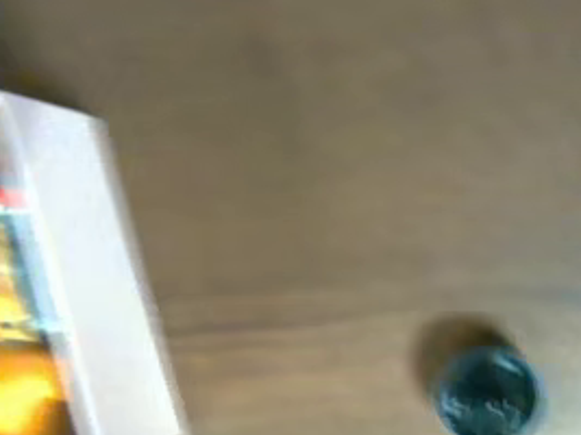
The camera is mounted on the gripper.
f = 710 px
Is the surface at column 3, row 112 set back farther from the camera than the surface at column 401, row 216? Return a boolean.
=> false
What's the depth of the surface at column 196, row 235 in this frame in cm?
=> 38.7 centimetres
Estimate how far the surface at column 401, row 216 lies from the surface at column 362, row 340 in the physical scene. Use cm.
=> 6.8 centimetres
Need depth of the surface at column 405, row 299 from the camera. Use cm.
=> 36.7 centimetres
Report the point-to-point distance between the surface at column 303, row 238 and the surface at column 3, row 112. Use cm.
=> 15.9 centimetres
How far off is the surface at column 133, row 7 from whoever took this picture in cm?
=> 39.1 centimetres
